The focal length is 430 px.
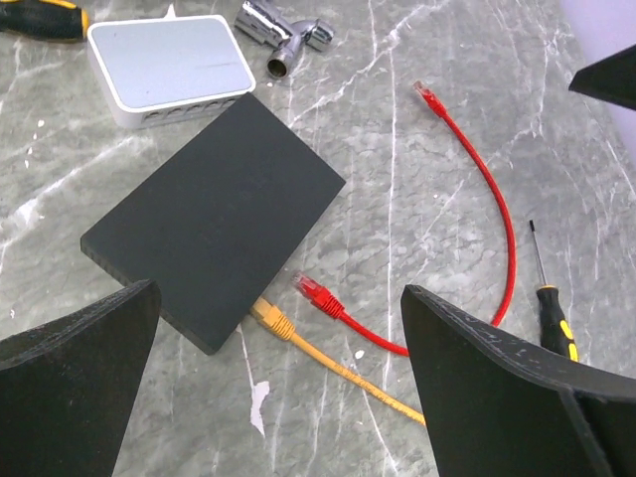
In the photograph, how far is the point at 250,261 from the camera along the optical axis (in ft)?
0.884

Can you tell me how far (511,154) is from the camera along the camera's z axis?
0.482 metres

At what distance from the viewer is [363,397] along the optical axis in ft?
0.999

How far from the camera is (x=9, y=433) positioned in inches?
2.79

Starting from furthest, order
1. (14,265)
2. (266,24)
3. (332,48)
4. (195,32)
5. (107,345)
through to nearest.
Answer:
(332,48) > (266,24) > (195,32) > (14,265) > (107,345)

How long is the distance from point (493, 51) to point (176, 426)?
535 mm

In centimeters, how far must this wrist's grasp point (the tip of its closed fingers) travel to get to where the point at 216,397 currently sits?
14.3

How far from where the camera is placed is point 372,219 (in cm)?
35.9

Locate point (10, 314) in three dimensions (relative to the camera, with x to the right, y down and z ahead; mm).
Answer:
(-166, 41, 221)

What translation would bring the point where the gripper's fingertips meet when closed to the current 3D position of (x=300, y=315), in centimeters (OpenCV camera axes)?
(0.1, 3.6, 15.3)

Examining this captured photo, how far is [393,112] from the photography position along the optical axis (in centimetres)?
41.3

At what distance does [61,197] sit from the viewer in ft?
0.826

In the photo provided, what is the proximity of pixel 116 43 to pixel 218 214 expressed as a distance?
0.440ft

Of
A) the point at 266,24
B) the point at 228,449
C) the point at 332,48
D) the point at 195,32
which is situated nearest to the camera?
the point at 228,449

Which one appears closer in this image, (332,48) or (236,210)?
(236,210)

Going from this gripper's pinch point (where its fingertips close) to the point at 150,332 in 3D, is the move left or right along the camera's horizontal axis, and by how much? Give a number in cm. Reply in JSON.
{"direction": "left", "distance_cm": 4.3}

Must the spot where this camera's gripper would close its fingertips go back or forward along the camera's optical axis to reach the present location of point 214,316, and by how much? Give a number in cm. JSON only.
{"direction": "forward", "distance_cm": 9.9}

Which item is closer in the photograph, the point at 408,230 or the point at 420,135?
the point at 408,230

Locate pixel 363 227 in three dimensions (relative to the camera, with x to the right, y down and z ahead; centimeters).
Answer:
(3.6, -0.9, 35.2)

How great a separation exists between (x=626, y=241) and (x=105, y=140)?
57.8 cm

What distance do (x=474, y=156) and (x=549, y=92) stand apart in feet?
0.684

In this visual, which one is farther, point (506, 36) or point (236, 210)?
point (506, 36)

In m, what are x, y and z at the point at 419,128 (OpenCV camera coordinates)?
(0.099, -0.107, 0.424)

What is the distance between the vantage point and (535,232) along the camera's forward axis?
1.483 feet

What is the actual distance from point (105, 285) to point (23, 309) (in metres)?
0.044

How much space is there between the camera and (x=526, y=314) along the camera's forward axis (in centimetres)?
40.9

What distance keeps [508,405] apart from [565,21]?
0.755 m
